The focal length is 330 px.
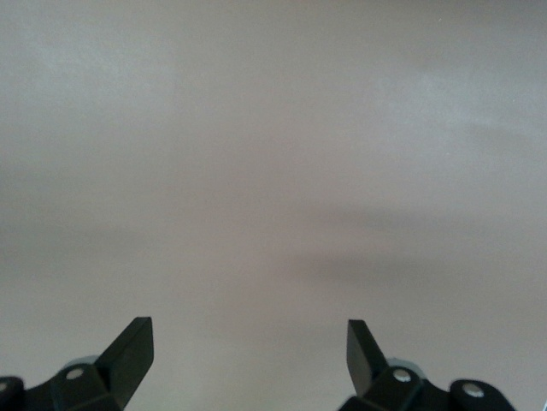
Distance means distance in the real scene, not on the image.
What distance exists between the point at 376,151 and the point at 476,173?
17.5cm

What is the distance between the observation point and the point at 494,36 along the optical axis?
49.0 cm

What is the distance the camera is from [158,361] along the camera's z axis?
571 mm

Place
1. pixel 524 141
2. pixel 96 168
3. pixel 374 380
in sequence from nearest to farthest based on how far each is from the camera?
1. pixel 374 380
2. pixel 96 168
3. pixel 524 141

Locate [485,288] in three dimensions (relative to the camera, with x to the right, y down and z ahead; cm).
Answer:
(37.5, 14.7, 58.6)

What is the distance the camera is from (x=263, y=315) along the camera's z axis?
22.26 inches

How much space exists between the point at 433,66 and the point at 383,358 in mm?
502

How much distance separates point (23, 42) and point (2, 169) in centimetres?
18.1

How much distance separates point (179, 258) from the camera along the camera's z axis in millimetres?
531

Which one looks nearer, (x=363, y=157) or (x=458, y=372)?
(x=363, y=157)

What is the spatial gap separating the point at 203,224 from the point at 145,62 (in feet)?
0.815

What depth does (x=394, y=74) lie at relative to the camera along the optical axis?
19.36 inches

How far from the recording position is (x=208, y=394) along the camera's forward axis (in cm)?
59.3

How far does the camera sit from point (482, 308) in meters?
0.595

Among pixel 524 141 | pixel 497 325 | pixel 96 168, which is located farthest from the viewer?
pixel 497 325

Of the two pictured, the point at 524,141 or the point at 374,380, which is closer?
the point at 374,380

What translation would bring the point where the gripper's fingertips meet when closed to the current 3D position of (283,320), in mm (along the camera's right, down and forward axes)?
(24, 136, 407)

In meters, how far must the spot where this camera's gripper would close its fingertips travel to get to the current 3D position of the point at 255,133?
0.374

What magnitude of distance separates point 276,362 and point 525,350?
1.556ft

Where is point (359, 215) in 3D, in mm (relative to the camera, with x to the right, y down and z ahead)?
(136, 14, 538)

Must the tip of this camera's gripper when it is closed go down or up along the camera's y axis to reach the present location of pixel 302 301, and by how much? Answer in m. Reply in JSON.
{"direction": "down", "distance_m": 0.102}

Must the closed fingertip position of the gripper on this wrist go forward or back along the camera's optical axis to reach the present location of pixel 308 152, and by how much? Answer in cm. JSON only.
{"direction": "forward", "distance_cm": 34.5}

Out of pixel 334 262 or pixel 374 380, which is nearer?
pixel 374 380

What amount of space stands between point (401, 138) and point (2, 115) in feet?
1.922

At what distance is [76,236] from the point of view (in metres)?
0.511

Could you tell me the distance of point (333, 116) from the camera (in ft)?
1.638

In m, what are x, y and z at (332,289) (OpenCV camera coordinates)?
(0.096, 0.141, 0.564)
